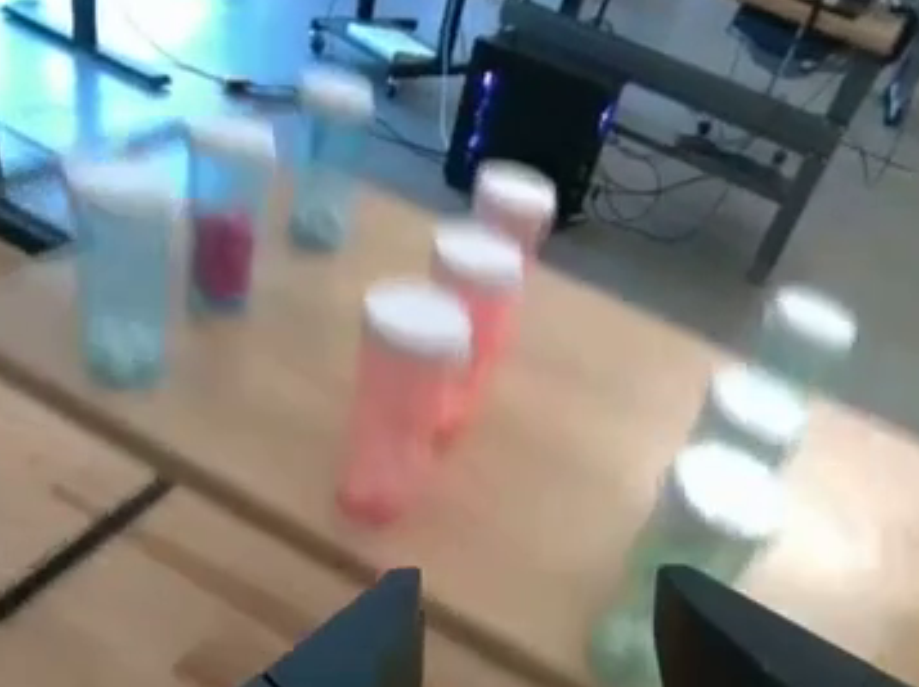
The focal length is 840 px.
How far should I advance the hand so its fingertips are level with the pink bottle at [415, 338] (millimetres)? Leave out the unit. 95
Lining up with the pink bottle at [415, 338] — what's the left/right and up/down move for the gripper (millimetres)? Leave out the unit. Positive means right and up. [-24, +13]
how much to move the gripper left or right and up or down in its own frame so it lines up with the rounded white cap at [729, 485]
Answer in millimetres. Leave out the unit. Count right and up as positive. [+51, -22]
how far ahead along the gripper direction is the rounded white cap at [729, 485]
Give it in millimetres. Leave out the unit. 91
